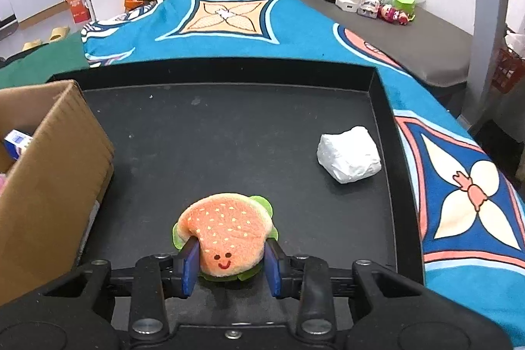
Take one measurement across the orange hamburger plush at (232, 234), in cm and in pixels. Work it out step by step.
Actual size ≈ 4.2 cm
Endpoints: (199, 201), (259, 261)
Size in pixels = √((259 - 199)² + (261 - 201)²) = 85 px
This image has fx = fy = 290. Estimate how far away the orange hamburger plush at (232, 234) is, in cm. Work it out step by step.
Distance = focal length × actual size / size in pixels = 290 × 4.2 / 85 = 14.3 cm
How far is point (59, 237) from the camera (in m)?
0.159
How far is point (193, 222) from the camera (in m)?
0.137
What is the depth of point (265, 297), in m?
0.177
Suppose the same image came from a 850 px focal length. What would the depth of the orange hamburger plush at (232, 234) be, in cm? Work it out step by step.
Distance = focal length × actual size / size in pixels = 850 × 4.2 / 85 = 42.0 cm
